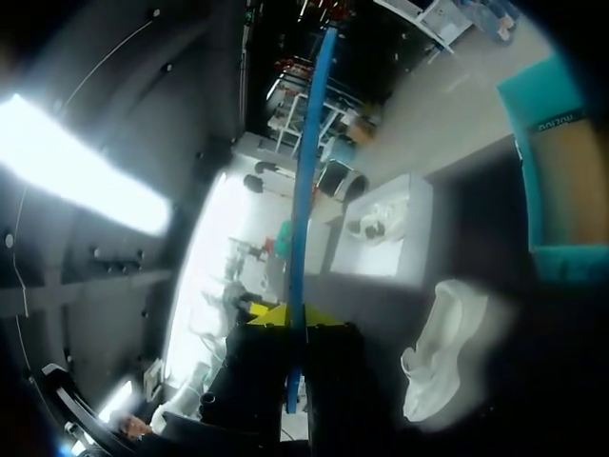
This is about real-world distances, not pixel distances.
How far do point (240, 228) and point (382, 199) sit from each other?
4220 millimetres

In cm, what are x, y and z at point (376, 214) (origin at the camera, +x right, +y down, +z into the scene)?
(24.0, -4.6, 58.6)

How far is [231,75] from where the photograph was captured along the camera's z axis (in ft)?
9.21

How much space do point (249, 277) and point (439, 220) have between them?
167.10 inches

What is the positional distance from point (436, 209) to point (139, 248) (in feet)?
14.21

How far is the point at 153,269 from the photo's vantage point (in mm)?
3446

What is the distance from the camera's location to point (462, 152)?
1068 mm

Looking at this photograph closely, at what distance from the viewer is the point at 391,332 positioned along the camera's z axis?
0.45m

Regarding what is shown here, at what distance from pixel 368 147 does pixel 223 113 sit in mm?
3239

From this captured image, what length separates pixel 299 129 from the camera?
3867 mm

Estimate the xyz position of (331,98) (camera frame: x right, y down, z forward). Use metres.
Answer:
(0.551, -2.164, 2.782)

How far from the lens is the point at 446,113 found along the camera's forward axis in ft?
4.17

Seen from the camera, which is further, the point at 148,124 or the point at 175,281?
the point at 175,281

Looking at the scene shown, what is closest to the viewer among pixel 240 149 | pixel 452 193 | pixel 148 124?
pixel 452 193

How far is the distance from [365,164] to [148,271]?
4.45 meters

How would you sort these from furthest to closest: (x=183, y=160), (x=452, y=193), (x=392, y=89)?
(x=183, y=160) > (x=392, y=89) > (x=452, y=193)

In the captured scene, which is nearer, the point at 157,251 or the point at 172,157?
the point at 172,157

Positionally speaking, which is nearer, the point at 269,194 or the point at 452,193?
the point at 452,193

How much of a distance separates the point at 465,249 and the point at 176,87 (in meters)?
3.79

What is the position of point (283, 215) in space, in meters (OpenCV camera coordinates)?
(-0.360, -0.331, 4.758)

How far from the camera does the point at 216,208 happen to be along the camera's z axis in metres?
4.43

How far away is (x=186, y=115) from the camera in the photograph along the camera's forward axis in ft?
9.65

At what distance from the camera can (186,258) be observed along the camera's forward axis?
4112 millimetres
